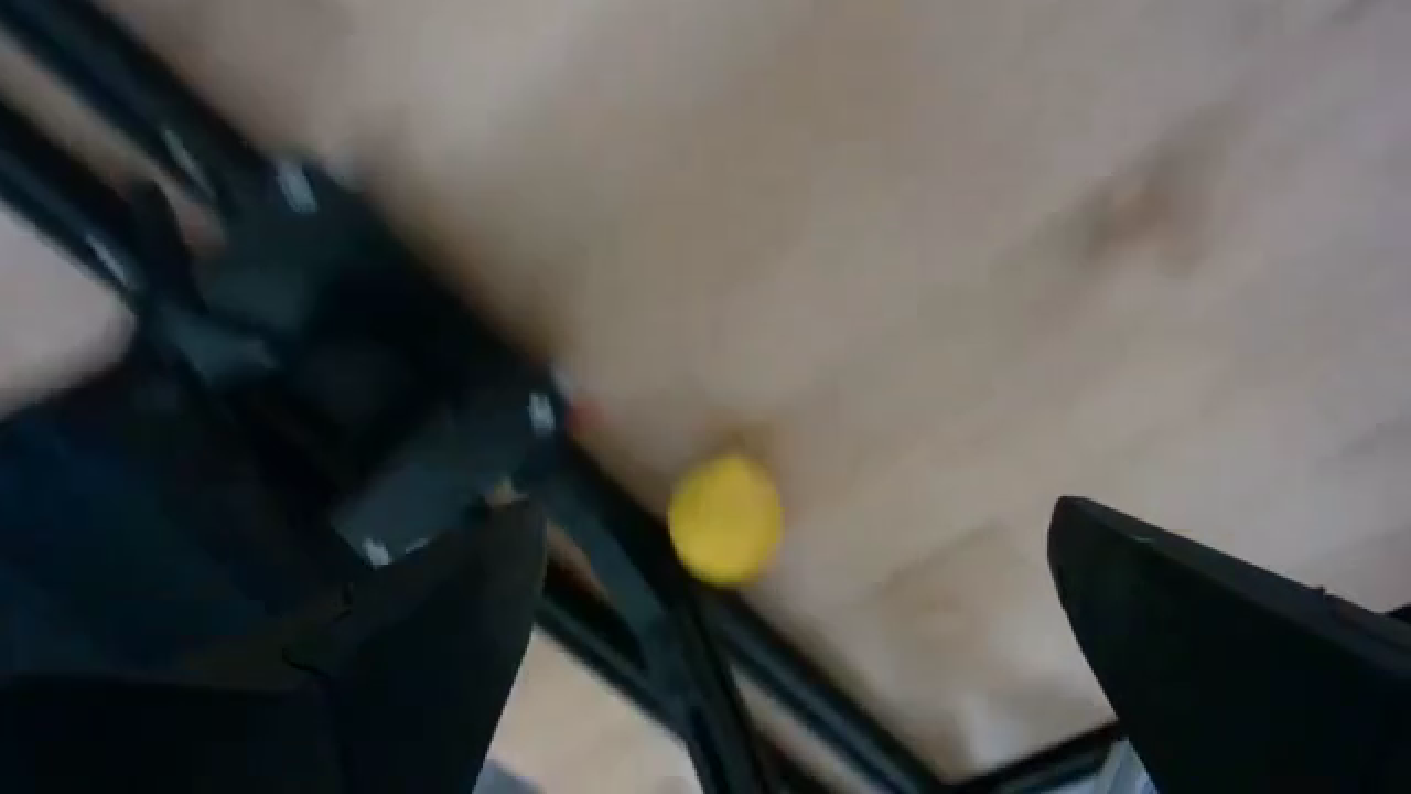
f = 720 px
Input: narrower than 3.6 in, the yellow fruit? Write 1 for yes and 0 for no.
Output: 1
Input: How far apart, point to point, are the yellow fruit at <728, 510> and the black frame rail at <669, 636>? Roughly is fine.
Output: approx. 2 in
